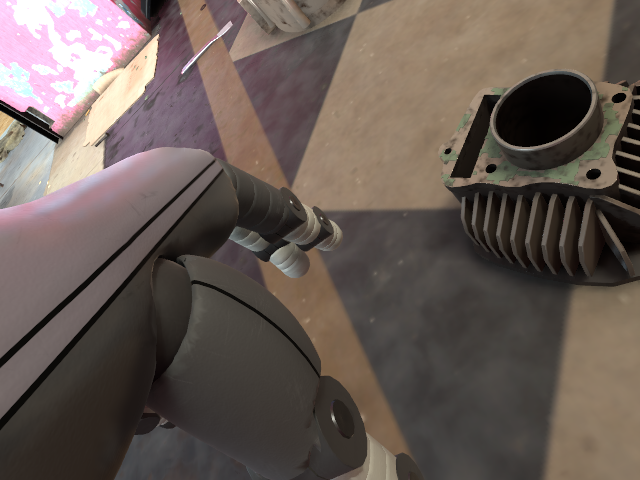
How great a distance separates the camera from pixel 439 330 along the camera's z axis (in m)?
0.362

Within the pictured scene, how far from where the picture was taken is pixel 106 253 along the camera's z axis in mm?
66

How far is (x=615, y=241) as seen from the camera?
0.901 ft

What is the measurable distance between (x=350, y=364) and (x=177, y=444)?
0.232m

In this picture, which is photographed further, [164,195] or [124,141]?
[124,141]

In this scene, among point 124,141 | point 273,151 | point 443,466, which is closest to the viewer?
point 443,466

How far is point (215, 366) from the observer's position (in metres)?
0.075

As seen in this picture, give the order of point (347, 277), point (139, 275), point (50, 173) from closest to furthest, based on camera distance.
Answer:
1. point (139, 275)
2. point (347, 277)
3. point (50, 173)

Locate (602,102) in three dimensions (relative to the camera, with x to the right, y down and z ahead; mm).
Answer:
(179, -87, 285)

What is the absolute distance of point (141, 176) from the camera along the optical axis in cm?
9.1

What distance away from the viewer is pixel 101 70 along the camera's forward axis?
4.258 ft

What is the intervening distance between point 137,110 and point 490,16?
857 mm

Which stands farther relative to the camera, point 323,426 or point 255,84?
point 255,84

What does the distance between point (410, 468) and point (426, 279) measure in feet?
0.924

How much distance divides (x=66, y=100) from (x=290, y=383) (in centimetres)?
151.0

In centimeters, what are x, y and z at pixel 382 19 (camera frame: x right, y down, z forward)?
(8.5, -29.9, 60.8)

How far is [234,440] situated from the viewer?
0.082 meters

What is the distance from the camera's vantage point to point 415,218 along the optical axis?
0.426 m

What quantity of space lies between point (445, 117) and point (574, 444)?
0.313m

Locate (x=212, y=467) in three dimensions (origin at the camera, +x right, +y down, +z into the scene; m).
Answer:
(-0.106, 0.225, 0.443)

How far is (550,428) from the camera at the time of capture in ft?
0.941

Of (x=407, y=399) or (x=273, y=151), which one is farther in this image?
(x=273, y=151)

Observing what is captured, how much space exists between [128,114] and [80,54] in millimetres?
329
